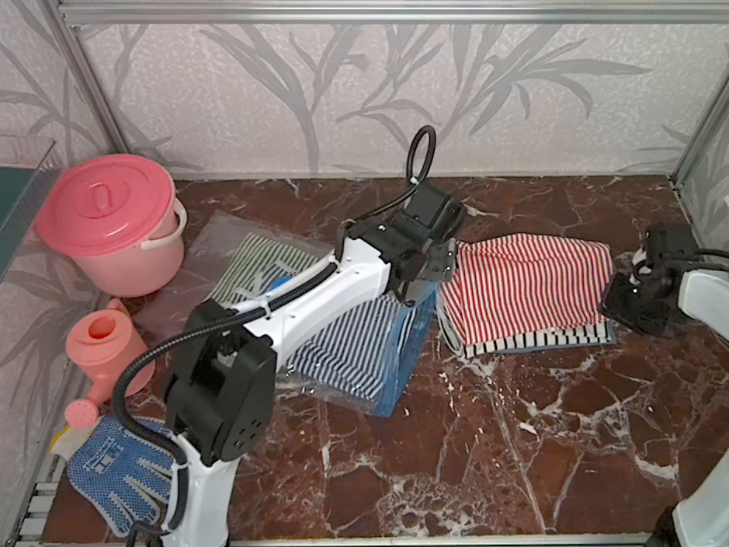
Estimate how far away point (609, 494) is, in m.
0.83
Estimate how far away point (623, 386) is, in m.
0.94
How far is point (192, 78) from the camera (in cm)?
108.0
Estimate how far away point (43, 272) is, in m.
0.96
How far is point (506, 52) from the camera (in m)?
1.05
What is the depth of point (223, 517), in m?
0.64
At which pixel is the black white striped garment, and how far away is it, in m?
(597, 335), 0.970 m
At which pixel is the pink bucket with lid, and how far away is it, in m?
(120, 222), 0.910 m
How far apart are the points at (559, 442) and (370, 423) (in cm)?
29.0
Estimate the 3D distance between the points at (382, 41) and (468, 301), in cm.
48.8
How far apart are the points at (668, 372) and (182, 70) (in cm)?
101.1
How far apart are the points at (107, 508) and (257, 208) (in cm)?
58.5
